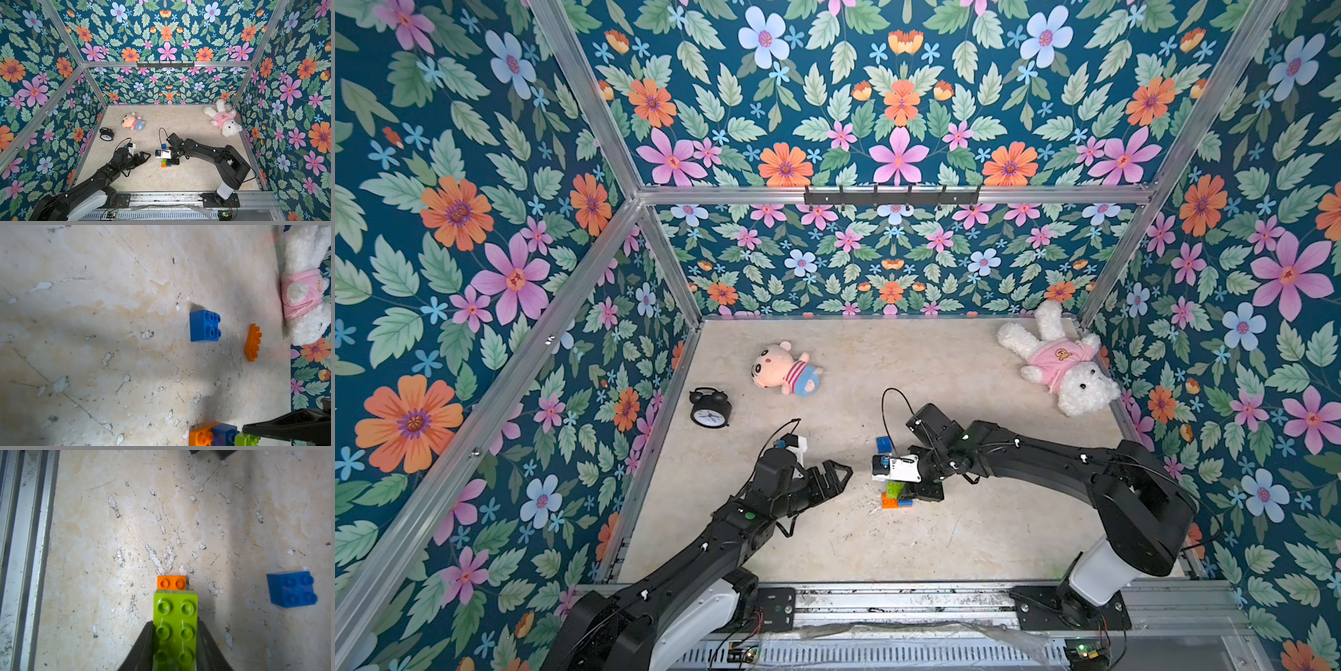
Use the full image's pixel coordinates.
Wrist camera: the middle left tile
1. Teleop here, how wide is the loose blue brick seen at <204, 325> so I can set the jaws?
approximately 35 millimeters
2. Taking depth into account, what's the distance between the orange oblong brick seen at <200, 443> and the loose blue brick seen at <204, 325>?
approximately 122 millimeters
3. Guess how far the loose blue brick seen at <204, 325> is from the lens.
approximately 194 millimeters
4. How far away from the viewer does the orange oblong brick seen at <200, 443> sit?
approximately 195 millimeters
